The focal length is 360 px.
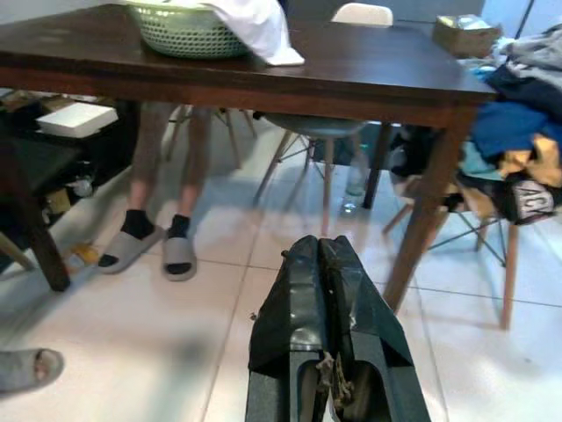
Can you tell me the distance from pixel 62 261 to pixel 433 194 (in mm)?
1012

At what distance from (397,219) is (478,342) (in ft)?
1.53

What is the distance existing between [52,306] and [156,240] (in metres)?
0.36

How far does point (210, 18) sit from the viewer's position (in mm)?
602

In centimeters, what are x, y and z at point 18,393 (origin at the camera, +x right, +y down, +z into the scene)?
(-61.8, 43.1, 83.3)

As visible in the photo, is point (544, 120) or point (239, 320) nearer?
point (544, 120)

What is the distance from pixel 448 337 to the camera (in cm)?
105.8

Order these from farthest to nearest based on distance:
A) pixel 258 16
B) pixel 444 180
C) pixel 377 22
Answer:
1. pixel 377 22
2. pixel 444 180
3. pixel 258 16

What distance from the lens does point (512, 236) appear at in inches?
39.45

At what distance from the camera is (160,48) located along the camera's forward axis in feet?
2.20

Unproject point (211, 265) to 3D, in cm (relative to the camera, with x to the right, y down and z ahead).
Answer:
(-24.5, 19.3, 120.7)

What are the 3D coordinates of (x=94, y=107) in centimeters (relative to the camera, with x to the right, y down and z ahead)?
(-78.1, -41.1, 146.5)

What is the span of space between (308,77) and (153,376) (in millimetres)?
786

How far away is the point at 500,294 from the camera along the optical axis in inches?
47.76

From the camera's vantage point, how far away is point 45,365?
853 mm

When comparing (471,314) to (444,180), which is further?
(471,314)

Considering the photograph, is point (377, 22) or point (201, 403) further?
point (377, 22)

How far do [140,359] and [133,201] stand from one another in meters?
0.52

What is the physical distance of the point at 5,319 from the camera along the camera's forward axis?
97.2 centimetres

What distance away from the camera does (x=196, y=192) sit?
4.069ft

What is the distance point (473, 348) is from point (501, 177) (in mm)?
536

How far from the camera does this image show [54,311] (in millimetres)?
1004

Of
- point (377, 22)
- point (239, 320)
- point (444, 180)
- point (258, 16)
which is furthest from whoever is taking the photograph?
point (377, 22)
